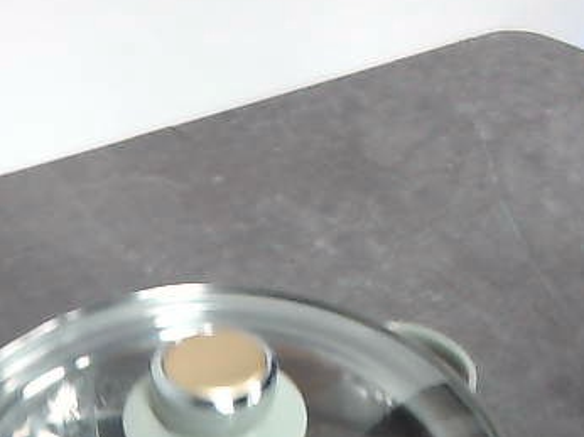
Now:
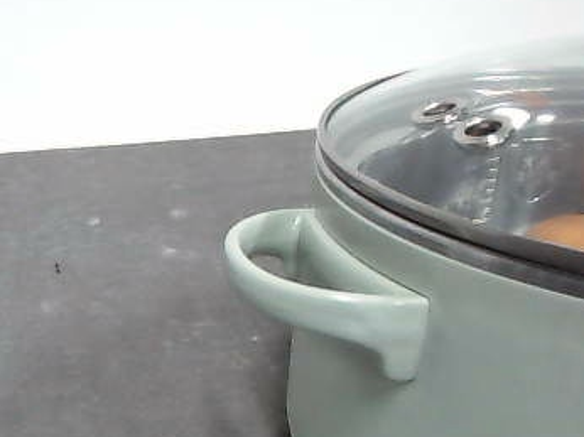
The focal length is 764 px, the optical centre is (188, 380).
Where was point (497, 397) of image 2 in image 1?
out of view
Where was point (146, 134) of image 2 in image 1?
out of view
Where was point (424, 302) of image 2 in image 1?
out of view
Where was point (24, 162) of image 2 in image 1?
out of view
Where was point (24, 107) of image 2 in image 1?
out of view
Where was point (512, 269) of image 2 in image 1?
out of view
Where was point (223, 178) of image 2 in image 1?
out of view
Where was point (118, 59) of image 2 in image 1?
out of view
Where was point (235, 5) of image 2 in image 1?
out of view
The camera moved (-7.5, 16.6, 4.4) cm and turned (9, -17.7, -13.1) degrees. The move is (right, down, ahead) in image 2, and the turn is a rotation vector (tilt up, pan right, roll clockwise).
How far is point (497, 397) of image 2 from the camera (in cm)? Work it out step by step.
Same point in image 1: out of view, so can't triangulate
Estimated depth ≈ 18.6 cm
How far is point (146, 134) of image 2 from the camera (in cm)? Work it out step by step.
Same point in image 1: out of view, so can't triangulate
Estimated depth ≈ 76.4 cm
